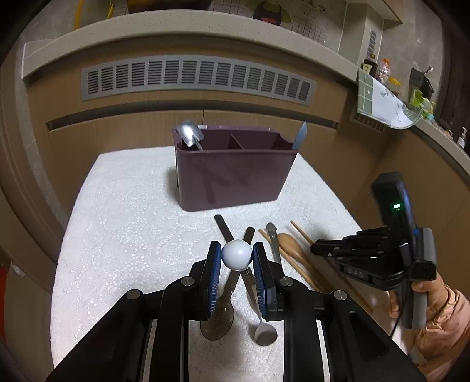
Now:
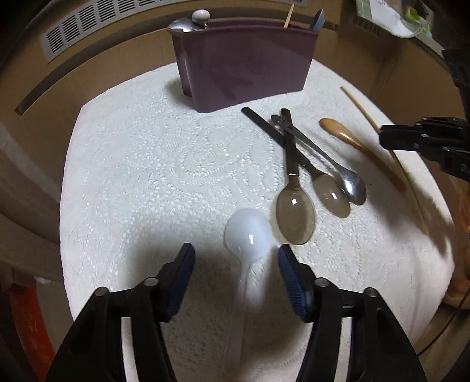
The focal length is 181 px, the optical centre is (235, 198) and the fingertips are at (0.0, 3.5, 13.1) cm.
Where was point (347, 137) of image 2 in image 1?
[296, 253]
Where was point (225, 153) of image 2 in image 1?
[189, 252]
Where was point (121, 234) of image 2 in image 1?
[104, 282]
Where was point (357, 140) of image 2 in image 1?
[305, 256]
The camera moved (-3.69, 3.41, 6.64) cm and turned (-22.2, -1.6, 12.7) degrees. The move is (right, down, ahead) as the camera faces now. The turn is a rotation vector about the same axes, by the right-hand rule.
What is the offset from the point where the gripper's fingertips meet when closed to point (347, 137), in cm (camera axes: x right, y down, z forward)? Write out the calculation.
Match in image 1: (296, 253)
Lens distortion: too large to triangulate
Depth ~ 18.0 cm
Right of the camera ~ 13.6 cm
Down from the camera ~ -7.3 cm
Offset = (right, down, depth) - fingertips = (13.6, -7.3, 18.0) - (0.0, 3.5, 13.1) = (13.6, -10.8, 4.9) cm
Between the fingers? no
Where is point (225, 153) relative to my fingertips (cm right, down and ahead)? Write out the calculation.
Match in image 1: (189, 252)
Lens distortion: too large to triangulate
Depth ~ 17.0 cm
Right of the camera = (x - centre x) * depth / focal length = (225 - 235) * 17.0 / 181 = -0.9 cm
Down from the camera = (y - centre y) * depth / focal length = (153 - 198) * 17.0 / 181 = -4.2 cm
Offset = (right, down, depth) - fingertips = (-0.9, -4.2, 17.0) - (0.0, 3.5, 13.1) = (-0.9, -7.7, 3.9) cm
Between the fingers? no
